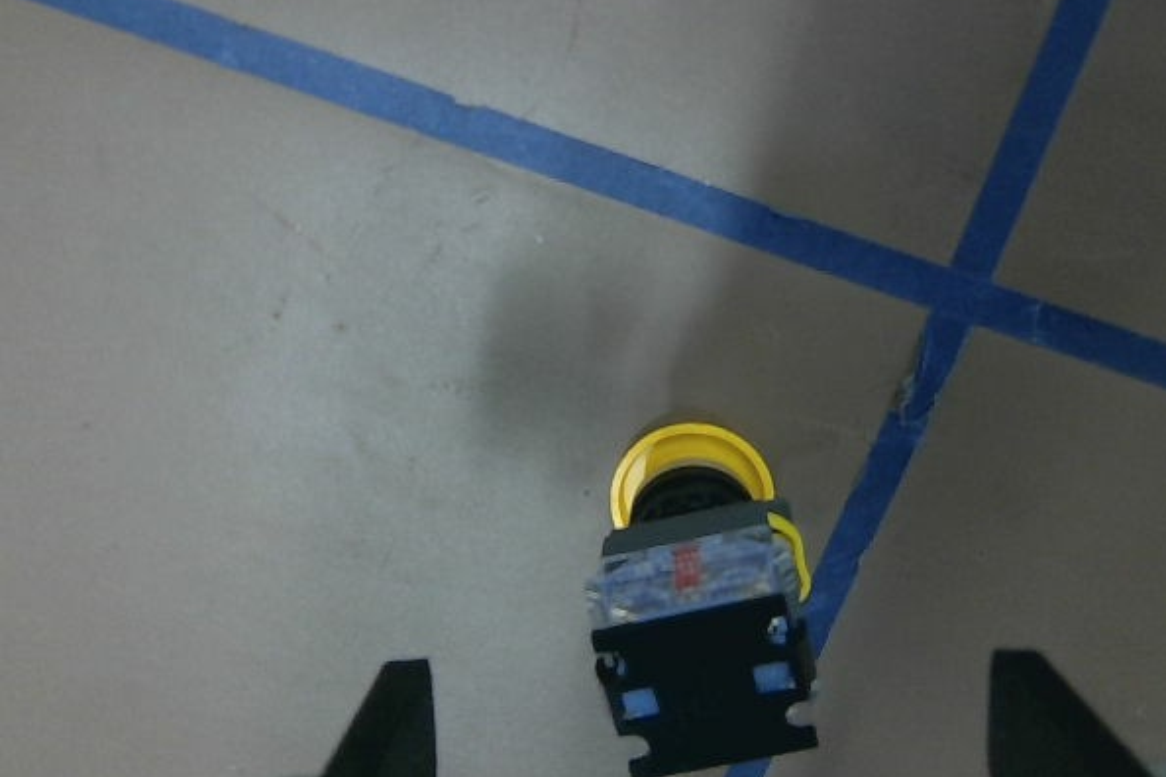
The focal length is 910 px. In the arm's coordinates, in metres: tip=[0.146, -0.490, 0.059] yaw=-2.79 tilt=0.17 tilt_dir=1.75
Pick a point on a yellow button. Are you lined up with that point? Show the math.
Yellow button: at (697, 611)
Spot straight below the gripper: (703, 674)
Offset right in the image ≈ -0.002 m
Offset up in the image ≈ 0.019 m
Image right, in the arm's axes = (cos(yaw), sin(yaw)) = (cos(-2.79), sin(-2.79)) = (-0.939, -0.344)
Image up, in the arm's axes = (-sin(yaw), cos(yaw)) = (0.344, -0.939)
Move = offset right × image right + offset up × image up = -0.002 × (-0.939, -0.344) + 0.019 × (0.344, -0.939) = (0.008, -0.017) m
Goal = tip + move = (0.146, -0.490) + (0.008, -0.017) = (0.154, -0.507) m
Distance to move = √(0.008² + (-0.017)²) = 0.019 m
Lined up (within 0.02 m)? 0.019 < 0.02, so yes
